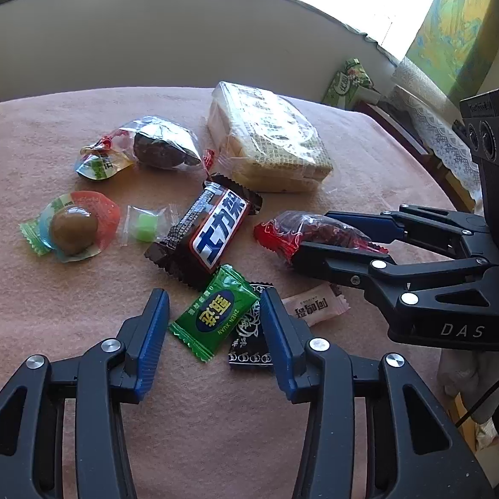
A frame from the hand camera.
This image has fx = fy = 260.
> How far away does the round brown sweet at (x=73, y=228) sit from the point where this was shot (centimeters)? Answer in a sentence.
The z-distance from the camera to the round brown sweet at (x=73, y=228) is 12.1 cm.
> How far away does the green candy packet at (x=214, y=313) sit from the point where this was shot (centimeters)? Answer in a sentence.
The z-distance from the camera to the green candy packet at (x=214, y=313) is 11.7 cm.
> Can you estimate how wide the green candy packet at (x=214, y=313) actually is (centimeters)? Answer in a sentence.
The true width of the green candy packet at (x=214, y=313) is 2.2 cm.
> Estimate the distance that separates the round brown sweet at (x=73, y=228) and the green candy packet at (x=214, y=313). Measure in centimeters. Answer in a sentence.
The 3D distance between the round brown sweet at (x=73, y=228) and the green candy packet at (x=214, y=313) comes to 8.3 cm.
